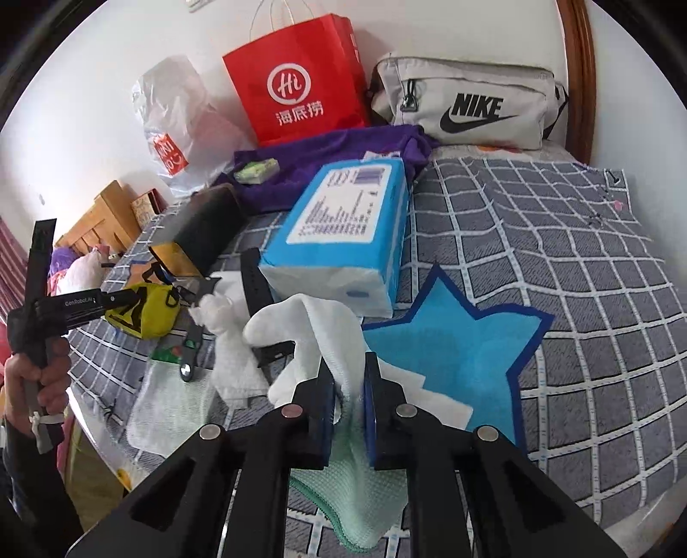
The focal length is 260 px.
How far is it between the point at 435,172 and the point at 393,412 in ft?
1.081

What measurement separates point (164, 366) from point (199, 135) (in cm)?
43.5

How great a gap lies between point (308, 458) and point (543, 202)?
0.338m

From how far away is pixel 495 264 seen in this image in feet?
0.627

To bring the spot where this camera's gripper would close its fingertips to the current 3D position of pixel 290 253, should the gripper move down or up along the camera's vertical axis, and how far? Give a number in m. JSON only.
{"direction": "up", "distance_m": 0.063}

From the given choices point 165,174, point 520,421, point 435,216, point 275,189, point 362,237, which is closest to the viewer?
point 520,421

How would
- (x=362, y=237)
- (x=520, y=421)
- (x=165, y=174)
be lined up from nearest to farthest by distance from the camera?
(x=520, y=421) → (x=362, y=237) → (x=165, y=174)

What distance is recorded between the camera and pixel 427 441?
0.062 metres

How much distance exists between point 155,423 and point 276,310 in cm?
17.2

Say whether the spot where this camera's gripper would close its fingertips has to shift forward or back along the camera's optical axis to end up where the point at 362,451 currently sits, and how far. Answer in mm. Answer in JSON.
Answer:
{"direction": "back", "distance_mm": 37}

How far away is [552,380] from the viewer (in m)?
0.123

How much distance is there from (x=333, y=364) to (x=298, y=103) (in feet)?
1.571

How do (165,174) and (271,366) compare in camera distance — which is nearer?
(271,366)

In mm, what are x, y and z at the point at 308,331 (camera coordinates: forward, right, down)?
(134, -21, 20)

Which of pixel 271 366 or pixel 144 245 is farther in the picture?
pixel 144 245

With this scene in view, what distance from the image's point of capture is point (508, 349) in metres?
0.143

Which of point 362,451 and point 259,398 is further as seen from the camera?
point 259,398

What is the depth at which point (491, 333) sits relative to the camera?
0.506 ft

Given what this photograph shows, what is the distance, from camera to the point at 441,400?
110 mm

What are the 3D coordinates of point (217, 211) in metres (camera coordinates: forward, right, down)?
(0.291, -0.164, -0.101)

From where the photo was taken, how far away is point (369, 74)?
1.318 ft

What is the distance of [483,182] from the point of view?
28.0cm

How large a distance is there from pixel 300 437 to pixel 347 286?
0.115 m

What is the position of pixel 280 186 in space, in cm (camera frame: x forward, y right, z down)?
(30.5, -8.6, -13.3)

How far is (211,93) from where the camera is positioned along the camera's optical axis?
45.5 centimetres

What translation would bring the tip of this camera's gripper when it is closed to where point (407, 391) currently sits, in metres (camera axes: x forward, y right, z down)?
(-0.008, 0.028, 0.012)

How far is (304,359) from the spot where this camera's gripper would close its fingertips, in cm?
2.5
